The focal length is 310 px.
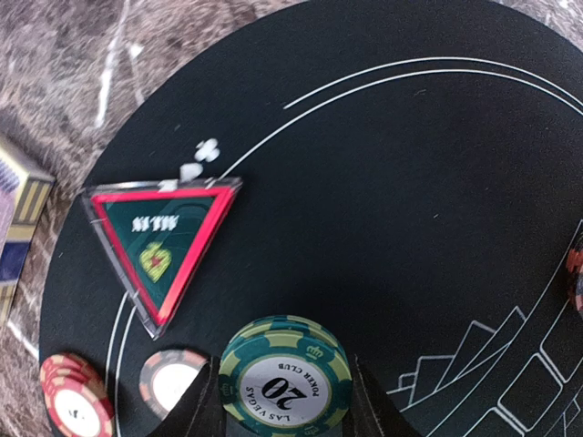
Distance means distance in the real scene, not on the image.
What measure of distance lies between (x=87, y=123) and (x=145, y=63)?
0.129 ft

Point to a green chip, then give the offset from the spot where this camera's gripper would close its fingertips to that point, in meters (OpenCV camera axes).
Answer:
[284, 381], offset (0.000, -0.006, -0.014)

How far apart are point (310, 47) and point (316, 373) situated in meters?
0.123

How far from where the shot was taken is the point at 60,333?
0.386ft

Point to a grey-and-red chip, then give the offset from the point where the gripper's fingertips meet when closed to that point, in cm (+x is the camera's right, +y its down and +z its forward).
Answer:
(171,382), offset (-4.7, 1.6, 1.9)

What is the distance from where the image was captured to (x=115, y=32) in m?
0.125

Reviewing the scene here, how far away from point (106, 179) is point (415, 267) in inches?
5.28

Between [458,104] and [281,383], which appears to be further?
[458,104]

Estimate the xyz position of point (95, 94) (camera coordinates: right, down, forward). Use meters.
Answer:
(-0.091, -0.060, 0.124)

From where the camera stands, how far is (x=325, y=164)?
118mm

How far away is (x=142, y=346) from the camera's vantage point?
0.116 m

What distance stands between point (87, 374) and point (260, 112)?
0.138m

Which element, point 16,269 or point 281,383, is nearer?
point 281,383

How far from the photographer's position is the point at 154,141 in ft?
0.393

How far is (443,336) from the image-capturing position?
0.114 metres

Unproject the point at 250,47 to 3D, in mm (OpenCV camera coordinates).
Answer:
(-14, -74, 121)

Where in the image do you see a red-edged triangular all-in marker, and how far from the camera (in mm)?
(164,238), 113 mm

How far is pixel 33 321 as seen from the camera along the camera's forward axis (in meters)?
0.121

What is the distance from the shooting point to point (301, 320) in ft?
0.286
